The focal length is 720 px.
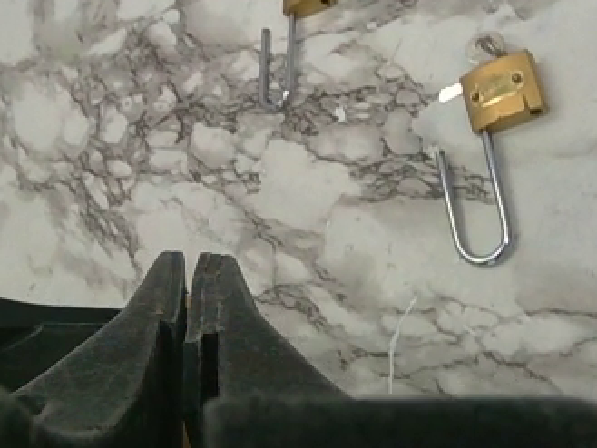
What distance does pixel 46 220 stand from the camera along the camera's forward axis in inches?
18.46

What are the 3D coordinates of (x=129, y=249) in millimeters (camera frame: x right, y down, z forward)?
(-99, 15, 411)

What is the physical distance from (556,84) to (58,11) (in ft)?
1.298

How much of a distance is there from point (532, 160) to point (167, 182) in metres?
0.205

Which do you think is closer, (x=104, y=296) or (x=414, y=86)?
(x=414, y=86)

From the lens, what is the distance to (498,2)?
0.317 m

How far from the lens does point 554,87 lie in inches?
11.49

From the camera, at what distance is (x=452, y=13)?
1.077ft

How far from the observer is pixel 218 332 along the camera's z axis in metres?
0.099

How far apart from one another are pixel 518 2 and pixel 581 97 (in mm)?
55

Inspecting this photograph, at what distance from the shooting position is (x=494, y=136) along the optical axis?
30.1 cm

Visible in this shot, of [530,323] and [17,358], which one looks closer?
[17,358]

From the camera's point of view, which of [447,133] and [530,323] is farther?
[447,133]

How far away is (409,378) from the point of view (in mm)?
294

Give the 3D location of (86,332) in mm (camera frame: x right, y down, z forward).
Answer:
(-51, 26, 167)

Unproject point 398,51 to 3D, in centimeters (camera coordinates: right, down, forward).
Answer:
(4.7, -8.2, 34.0)

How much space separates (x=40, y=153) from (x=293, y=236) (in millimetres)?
241

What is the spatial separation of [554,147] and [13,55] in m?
0.443

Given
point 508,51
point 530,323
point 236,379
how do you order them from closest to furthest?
point 236,379, point 530,323, point 508,51

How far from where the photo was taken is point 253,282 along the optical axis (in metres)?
0.353

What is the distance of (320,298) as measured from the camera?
0.328m

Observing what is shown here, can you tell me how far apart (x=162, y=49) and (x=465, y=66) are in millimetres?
210

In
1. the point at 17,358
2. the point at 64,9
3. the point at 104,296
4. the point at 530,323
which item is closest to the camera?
the point at 17,358
